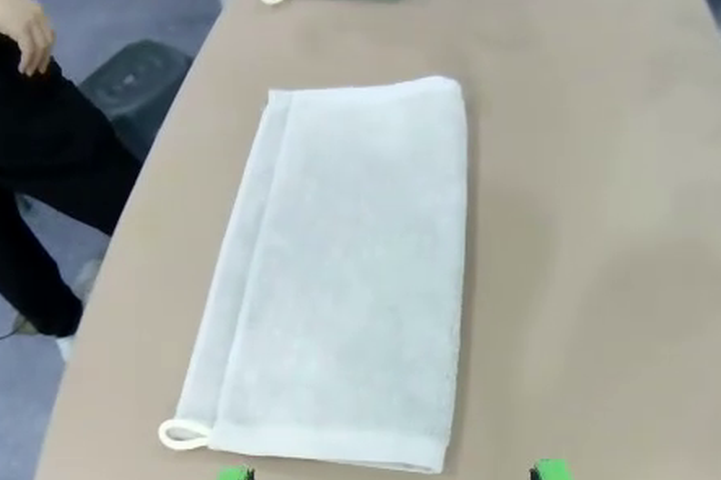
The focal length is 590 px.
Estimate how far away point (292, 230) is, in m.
0.453
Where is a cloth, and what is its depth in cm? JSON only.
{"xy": [327, 347], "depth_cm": 40.8}
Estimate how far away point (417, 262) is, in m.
0.436
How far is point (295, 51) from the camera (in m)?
0.560
